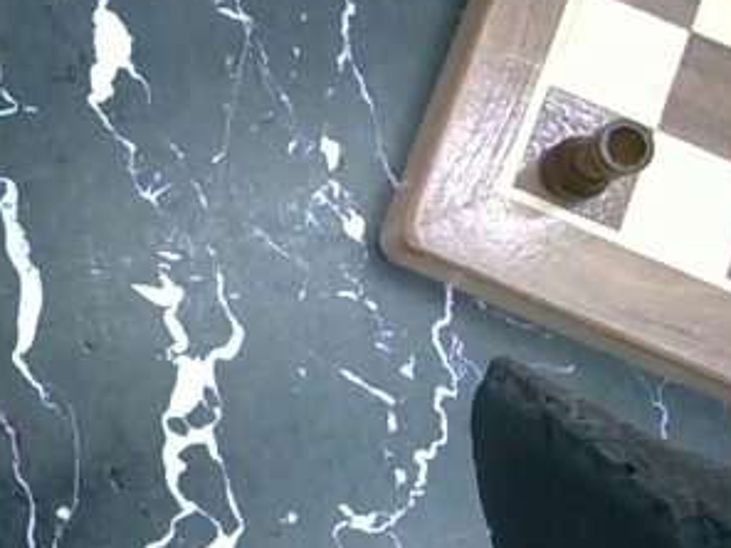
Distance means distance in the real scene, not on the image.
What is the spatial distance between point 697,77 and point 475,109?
0.06 metres

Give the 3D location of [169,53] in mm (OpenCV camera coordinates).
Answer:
(-56, -63, 297)

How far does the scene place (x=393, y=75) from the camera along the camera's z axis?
311 mm

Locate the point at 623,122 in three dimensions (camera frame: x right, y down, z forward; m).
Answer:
(0.059, -0.036, 0.263)

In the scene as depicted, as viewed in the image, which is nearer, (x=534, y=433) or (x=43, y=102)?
(x=534, y=433)

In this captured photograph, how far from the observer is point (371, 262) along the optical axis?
0.996ft

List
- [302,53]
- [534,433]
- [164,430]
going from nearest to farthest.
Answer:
[534,433], [164,430], [302,53]

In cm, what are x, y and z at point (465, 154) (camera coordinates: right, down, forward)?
(2.5, -3.1, 28.7)

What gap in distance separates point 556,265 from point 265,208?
7.9 centimetres

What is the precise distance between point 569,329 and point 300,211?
0.262 feet

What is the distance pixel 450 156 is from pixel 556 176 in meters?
0.03

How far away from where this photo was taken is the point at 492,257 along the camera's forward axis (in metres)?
0.29

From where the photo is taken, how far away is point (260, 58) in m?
0.30

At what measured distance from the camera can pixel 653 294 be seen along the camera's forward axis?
11.58 inches

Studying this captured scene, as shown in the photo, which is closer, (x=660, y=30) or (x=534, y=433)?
(x=534, y=433)

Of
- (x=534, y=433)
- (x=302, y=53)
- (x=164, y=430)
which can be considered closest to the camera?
(x=534, y=433)

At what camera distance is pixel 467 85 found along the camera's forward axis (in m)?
0.29

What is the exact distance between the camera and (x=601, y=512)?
111 mm

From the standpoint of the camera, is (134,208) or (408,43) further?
(408,43)

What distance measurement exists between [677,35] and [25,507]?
8.48 inches

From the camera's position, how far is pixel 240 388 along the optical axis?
29.1cm

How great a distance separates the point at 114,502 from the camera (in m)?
0.28

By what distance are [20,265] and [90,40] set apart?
0.07 meters
